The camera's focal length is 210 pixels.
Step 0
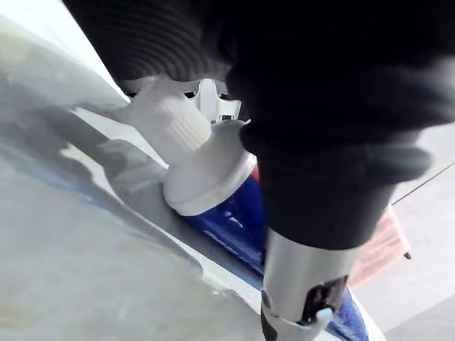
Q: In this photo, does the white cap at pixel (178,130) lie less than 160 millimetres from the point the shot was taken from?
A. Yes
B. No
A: A
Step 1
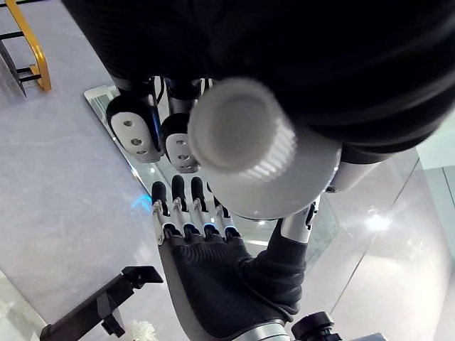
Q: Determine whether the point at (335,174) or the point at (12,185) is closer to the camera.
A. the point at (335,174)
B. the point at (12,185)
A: A
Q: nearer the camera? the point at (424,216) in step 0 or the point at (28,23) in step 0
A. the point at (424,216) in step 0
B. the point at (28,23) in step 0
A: B
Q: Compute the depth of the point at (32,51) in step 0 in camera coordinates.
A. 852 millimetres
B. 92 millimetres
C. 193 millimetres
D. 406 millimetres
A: B
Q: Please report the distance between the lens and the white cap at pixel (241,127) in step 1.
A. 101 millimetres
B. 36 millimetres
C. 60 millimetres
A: C
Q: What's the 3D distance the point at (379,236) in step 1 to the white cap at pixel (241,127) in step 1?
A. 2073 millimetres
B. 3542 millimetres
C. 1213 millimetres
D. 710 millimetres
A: C
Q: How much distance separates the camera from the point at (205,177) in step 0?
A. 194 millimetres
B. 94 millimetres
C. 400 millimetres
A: B
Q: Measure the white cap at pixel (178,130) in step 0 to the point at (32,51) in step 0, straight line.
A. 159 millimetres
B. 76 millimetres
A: B
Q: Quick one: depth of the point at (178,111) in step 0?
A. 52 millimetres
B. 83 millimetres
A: B
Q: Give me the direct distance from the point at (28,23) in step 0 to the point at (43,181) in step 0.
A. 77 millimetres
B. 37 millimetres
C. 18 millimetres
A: A
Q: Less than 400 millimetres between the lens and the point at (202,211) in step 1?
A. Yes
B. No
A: A
